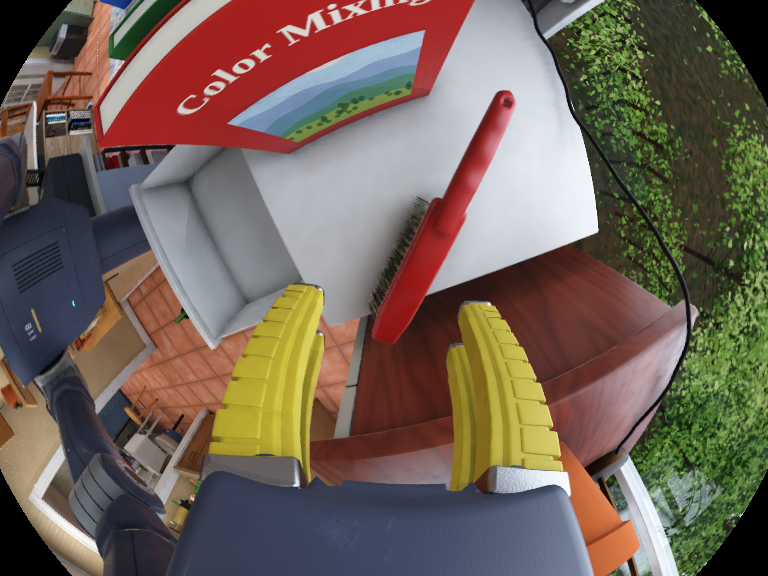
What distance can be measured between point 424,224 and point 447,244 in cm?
2.8

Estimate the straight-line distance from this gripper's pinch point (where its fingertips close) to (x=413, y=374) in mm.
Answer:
143

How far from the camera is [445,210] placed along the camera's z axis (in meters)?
0.206

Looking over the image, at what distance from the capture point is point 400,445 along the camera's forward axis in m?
0.171

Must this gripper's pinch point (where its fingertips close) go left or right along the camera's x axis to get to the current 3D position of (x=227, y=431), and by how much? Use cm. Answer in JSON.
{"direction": "left", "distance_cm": 4.4}

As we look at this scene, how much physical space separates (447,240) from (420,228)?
0.027m

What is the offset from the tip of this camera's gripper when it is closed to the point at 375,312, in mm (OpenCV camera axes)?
(-13, 4, 151)

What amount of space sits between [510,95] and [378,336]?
0.270 meters

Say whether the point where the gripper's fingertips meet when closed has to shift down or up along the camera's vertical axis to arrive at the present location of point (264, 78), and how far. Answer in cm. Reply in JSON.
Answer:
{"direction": "up", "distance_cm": 12.4}

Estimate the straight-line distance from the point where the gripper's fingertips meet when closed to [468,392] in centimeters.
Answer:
5.6

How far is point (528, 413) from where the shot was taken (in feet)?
0.217

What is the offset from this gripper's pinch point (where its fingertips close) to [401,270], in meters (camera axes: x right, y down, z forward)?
(0.013, -0.041, 0.096)

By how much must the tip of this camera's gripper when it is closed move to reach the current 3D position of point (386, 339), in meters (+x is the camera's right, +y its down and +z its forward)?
(0.000, 0.032, 0.129)

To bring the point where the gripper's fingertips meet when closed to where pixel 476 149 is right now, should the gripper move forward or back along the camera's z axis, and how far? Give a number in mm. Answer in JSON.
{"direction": "forward", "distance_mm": 34}

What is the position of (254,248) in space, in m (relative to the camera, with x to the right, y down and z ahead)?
(-0.270, -0.082, 0.482)

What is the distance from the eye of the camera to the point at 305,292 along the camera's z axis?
128mm

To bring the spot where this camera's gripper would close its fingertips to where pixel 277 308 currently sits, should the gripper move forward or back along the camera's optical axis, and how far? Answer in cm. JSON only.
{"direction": "back", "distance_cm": 3.4}

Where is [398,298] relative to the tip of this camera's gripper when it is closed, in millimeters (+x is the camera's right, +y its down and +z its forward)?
(11, -14, 106)

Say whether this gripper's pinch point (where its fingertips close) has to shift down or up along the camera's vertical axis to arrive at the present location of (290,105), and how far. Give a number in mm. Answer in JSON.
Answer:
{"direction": "up", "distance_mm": 142}

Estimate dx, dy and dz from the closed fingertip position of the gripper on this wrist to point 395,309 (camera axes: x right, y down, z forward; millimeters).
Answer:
(8, -2, 112)
